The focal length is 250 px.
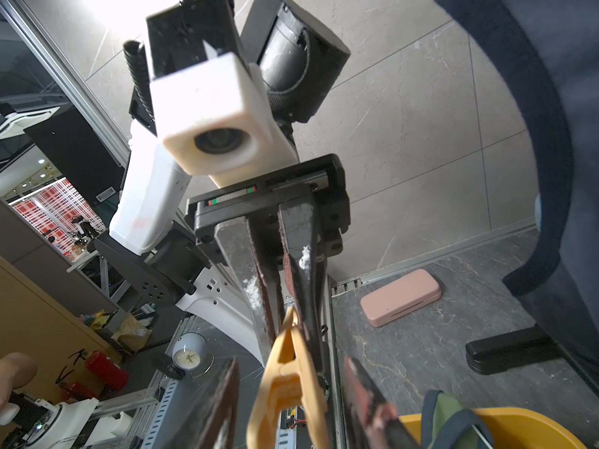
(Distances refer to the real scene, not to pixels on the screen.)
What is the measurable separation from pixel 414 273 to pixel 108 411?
2.957ft

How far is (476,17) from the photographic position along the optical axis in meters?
0.138

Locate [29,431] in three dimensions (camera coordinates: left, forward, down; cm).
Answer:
(69.0, 62.2, 49.4)

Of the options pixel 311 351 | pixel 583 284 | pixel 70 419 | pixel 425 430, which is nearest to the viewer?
pixel 311 351

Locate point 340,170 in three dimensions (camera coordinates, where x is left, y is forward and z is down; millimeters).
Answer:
(-25, 157, -31)

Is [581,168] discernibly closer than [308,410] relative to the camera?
No

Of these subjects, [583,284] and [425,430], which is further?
[425,430]

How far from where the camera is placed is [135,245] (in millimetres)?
321

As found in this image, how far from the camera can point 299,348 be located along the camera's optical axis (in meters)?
0.106

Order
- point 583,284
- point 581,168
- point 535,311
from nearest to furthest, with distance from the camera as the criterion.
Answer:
1. point 581,168
2. point 583,284
3. point 535,311

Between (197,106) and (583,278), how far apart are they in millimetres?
248

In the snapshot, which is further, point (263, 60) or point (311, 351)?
point (263, 60)

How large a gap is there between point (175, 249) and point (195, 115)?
1.121 ft

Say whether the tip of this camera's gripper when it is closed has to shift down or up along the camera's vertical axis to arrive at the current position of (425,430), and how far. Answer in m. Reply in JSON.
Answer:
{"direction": "down", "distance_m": 0.196}

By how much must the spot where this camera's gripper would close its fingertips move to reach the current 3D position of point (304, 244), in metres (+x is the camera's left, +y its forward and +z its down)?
(-0.004, 0.042, -0.040)

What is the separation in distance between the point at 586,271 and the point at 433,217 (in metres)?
0.504

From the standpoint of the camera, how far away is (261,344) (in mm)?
124

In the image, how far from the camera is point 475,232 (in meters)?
0.663

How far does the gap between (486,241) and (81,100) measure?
37.05 inches

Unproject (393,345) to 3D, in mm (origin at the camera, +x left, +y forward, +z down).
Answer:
(-188, 508, 226)

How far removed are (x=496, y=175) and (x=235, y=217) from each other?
667mm

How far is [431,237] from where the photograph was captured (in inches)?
26.56

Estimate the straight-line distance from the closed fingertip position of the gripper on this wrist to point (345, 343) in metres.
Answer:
0.512

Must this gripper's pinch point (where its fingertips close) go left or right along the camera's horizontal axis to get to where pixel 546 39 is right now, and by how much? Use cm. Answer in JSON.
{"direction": "right", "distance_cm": 12.7}

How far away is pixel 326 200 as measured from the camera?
160 mm

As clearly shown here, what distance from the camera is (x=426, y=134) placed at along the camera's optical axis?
55.3 cm

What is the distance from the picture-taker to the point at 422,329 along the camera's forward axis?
50.4 cm
